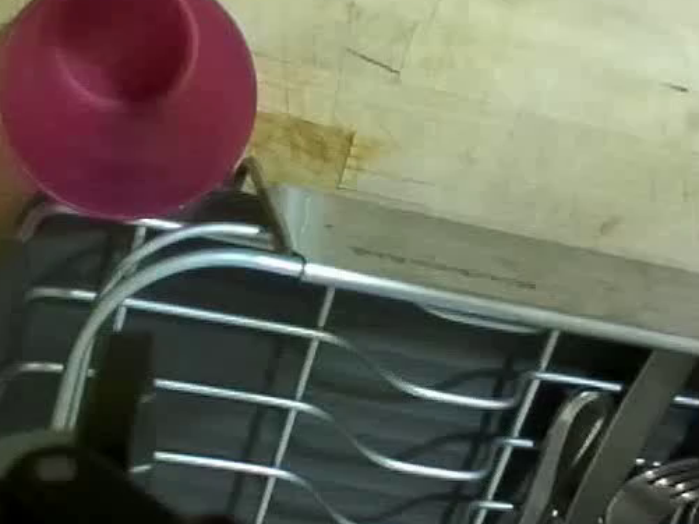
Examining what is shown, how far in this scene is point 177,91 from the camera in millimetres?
363

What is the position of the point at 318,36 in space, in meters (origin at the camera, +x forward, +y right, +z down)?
(0.383, -0.012, -0.084)

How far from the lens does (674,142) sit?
1.422ft

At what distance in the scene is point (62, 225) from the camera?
366 millimetres

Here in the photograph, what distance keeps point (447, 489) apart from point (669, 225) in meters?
0.146

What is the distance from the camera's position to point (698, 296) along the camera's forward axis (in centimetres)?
37.6

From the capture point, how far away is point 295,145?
15.66 inches

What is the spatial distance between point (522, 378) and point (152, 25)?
7.62 inches

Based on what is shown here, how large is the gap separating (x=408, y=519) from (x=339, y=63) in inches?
7.33

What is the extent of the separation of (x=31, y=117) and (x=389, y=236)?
4.89 inches

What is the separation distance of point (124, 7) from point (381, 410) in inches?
7.06

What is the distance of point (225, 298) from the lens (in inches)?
14.36

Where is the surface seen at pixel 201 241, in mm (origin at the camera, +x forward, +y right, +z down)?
(317, -47, -6)

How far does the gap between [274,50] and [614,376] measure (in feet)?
0.603

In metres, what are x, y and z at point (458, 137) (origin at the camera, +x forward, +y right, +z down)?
(0.412, 0.042, -0.049)

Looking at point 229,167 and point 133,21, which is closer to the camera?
point 229,167

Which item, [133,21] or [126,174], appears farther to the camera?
[133,21]

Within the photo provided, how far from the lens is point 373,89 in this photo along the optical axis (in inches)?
15.59

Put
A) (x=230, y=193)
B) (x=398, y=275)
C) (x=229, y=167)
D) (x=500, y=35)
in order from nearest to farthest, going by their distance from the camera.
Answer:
(x=398, y=275), (x=229, y=167), (x=230, y=193), (x=500, y=35)

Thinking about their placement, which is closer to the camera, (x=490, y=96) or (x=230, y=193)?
(x=230, y=193)

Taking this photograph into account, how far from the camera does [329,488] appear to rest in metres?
0.409

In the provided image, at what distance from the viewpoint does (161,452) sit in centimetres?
38.6

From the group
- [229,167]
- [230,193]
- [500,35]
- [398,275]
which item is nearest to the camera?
[398,275]
